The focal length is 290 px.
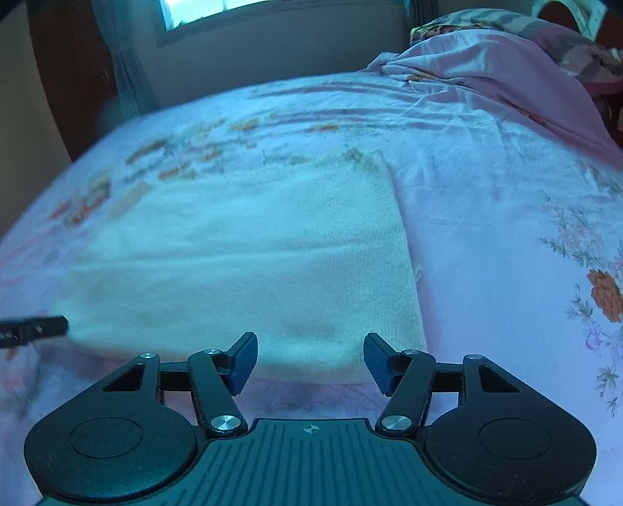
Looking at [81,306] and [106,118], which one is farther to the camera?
[106,118]

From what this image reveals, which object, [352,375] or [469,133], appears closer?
[352,375]

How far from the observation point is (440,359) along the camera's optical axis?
0.165 m

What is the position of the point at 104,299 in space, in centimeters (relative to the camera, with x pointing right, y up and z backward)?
(-20.5, -3.0, -23.6)

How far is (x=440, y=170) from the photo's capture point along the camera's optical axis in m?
0.321

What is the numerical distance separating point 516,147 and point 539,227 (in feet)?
0.720

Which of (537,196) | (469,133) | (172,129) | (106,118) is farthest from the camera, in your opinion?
(106,118)

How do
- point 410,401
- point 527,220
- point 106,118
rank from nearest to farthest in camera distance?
point 410,401, point 527,220, point 106,118

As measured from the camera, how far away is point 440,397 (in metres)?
0.131

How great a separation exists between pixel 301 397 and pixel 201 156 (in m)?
0.450

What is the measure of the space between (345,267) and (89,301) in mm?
259

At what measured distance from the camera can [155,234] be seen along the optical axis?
301 millimetres

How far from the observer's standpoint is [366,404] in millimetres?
154

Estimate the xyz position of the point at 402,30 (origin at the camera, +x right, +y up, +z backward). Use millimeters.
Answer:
(559, 1466, -1272)

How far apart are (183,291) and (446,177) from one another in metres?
0.309

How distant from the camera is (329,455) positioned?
4.8 cm

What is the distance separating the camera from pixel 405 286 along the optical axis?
203 millimetres

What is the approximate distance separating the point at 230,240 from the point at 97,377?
0.584ft

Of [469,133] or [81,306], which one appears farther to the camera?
[469,133]

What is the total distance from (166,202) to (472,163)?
0.416m

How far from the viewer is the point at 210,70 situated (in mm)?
1480

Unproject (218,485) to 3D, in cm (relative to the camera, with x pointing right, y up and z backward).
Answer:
(-1.6, -3.7, -3.8)

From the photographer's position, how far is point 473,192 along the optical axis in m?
0.284
